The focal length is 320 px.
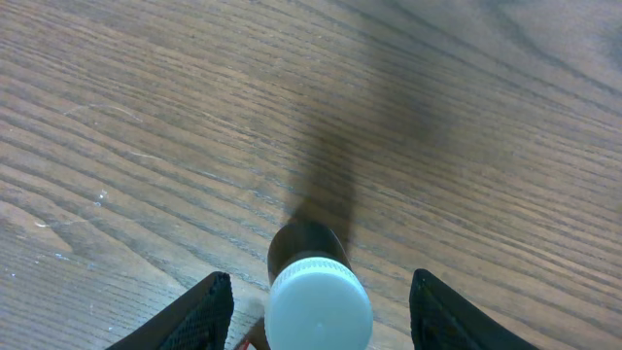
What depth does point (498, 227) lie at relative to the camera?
0.660 ft

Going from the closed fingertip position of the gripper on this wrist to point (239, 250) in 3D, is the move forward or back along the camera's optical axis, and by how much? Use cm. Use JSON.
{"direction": "forward", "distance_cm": 9.7}

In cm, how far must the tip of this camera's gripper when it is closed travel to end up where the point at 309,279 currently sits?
1.2

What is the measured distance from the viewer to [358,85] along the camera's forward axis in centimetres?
21.0

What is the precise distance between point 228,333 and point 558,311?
0.204 m

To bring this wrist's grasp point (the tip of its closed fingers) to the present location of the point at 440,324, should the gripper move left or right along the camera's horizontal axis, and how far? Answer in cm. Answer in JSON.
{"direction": "right", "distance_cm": 3.1}

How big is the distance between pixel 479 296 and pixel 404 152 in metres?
0.101

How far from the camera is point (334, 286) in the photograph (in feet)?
0.277

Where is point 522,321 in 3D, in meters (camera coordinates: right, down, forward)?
(0.130, 0.091, 0.194)

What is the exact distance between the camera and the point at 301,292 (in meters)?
0.084

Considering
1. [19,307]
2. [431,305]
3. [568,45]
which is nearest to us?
[431,305]

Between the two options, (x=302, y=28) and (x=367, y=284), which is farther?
(x=302, y=28)

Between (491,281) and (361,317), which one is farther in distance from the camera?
(491,281)

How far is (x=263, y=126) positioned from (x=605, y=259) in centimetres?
23.6

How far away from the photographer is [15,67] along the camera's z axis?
0.203m

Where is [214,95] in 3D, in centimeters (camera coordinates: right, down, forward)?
(-6.5, -5.2, 20.5)

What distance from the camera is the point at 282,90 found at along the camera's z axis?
8.15 inches

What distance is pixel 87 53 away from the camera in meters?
0.205

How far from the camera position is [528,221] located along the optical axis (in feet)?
0.664

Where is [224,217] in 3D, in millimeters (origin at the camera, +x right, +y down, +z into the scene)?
(-55, 26, 195)

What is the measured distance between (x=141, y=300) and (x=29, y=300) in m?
0.065

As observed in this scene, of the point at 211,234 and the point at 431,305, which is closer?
the point at 431,305

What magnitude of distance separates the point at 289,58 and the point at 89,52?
131 mm

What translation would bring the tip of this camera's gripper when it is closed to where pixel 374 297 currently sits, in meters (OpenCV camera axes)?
(0.038, 0.041, 0.097)

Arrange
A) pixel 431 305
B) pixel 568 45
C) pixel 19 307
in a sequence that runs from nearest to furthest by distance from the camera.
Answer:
pixel 431 305 < pixel 19 307 < pixel 568 45

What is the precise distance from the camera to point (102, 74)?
0.669ft

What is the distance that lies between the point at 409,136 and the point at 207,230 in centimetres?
14.2
